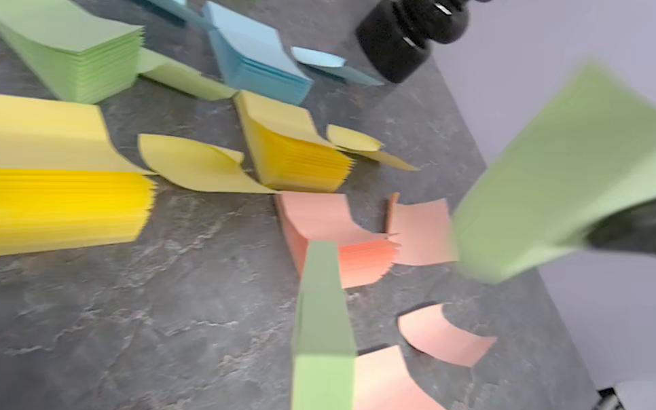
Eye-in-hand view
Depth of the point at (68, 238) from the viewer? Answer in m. 0.211 m.
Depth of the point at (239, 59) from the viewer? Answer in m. 0.361 m.
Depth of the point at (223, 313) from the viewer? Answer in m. 0.260 m.
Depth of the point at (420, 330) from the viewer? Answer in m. 0.392 m.
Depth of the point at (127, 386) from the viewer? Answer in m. 0.201 m.
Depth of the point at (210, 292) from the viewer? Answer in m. 0.261 m.
